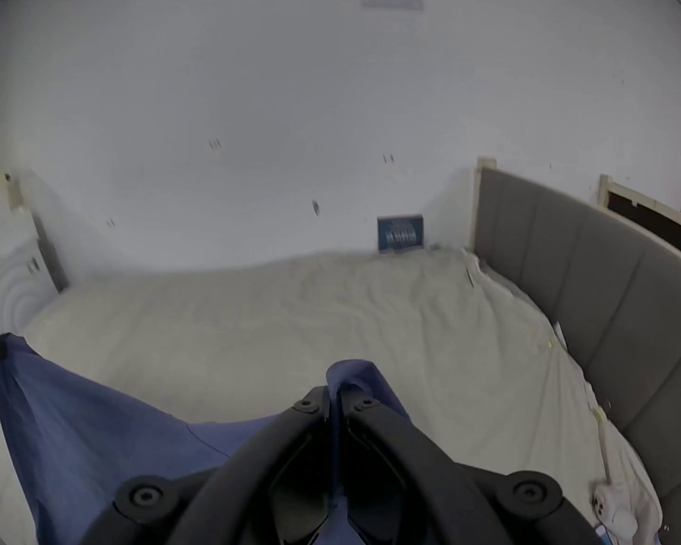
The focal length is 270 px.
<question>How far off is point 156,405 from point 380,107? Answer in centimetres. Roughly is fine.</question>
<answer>roughly 105 centimetres</answer>
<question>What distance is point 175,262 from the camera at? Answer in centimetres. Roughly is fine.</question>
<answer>Around 103 centimetres.</answer>
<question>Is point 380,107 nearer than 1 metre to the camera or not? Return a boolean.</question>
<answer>True</answer>
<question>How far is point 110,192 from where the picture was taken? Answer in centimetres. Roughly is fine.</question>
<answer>I'd say 86 centimetres.</answer>
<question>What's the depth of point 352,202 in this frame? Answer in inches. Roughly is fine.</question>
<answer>About 37 inches.</answer>
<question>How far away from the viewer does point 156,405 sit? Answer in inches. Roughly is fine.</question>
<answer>I'd estimate 16 inches.</answer>
